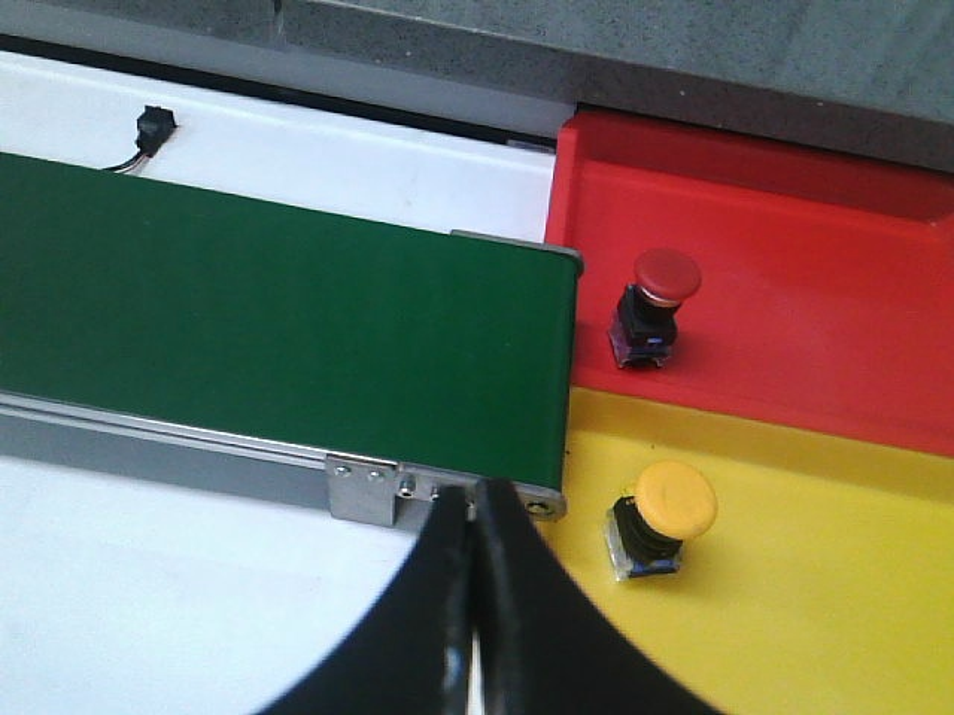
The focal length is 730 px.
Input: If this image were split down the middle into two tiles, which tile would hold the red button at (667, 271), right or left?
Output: Right
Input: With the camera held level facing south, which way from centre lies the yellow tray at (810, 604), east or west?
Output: West
